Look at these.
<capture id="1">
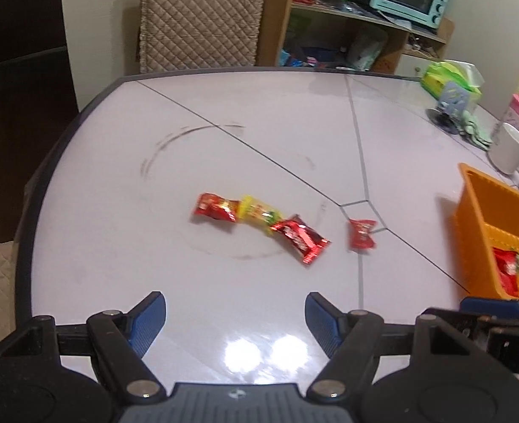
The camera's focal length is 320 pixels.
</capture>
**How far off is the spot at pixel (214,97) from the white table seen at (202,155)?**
Close to 14.8 centimeters.

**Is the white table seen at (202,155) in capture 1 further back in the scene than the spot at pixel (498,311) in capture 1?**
yes

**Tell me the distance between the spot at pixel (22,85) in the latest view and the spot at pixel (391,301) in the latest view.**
I'd say 252.7 centimeters.

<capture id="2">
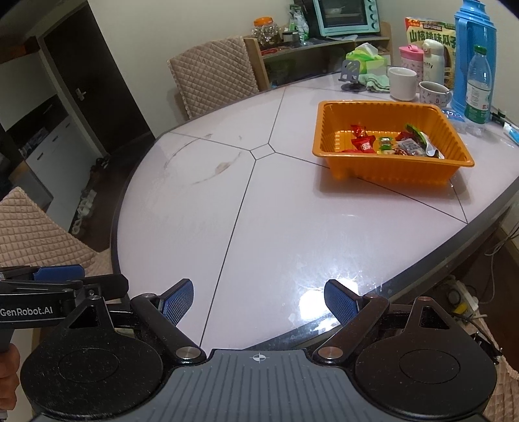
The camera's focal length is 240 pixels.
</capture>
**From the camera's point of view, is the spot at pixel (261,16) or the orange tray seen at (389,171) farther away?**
The spot at pixel (261,16), it's more distant.

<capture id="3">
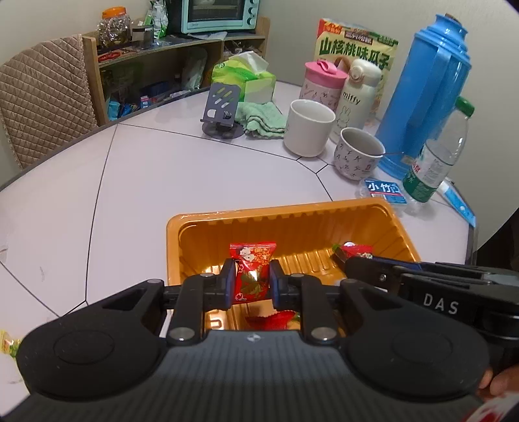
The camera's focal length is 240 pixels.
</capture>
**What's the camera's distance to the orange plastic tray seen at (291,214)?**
Estimated at 26.1 centimeters.

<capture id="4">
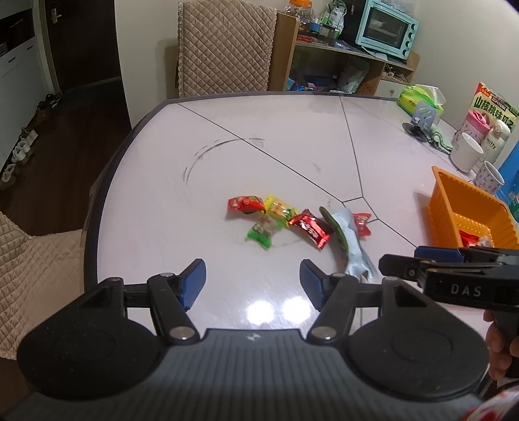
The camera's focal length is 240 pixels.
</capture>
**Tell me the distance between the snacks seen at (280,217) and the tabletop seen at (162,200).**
Estimated: 15.9 centimeters.

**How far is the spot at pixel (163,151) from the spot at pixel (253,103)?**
Somewhere around 24.5 centimeters.

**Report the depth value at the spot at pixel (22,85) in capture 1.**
That's 169.6 centimeters.

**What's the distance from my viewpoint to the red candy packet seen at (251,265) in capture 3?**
Looks like 15.3 centimeters.

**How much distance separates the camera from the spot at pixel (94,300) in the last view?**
The camera is 7.2 centimeters from the spot at pixel (94,300) in the last view.

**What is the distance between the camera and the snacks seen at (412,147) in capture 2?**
It's roughly 37.4 centimeters from the lens.

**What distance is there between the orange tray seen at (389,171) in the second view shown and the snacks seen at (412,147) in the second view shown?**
About 9.2 centimeters.

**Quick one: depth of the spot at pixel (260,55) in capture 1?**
Roughly 110.3 centimeters.

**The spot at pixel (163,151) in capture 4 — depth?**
That's 37.7 centimeters.

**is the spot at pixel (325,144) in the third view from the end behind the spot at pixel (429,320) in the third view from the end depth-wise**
yes

